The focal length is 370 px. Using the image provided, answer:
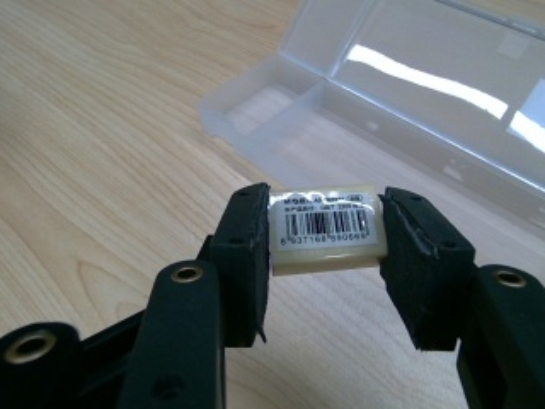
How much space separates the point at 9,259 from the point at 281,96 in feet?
0.586

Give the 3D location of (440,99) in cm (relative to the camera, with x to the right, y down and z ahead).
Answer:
(10.0, -6.2, 21.4)

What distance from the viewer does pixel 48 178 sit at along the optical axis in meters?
0.212

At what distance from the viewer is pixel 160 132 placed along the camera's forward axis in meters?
0.233

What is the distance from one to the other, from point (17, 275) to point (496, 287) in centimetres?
19.3

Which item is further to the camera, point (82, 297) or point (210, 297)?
point (82, 297)

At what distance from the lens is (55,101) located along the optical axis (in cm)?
25.1

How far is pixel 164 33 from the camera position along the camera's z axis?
30.2 centimetres

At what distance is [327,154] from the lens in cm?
22.0

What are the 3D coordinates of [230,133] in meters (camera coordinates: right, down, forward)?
(-0.025, -0.044, 0.231)

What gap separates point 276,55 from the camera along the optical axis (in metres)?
0.276

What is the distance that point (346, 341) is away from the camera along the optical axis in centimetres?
15.5

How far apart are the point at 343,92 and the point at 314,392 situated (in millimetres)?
183

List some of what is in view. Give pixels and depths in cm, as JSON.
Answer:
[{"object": "white barcode label", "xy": [327, 224], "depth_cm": 9.7}]

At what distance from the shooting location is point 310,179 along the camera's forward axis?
208 mm

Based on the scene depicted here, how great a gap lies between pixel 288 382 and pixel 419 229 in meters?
0.097

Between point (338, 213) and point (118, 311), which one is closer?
point (338, 213)

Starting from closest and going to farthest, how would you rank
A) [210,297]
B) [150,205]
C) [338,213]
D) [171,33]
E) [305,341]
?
[210,297] → [338,213] → [305,341] → [150,205] → [171,33]
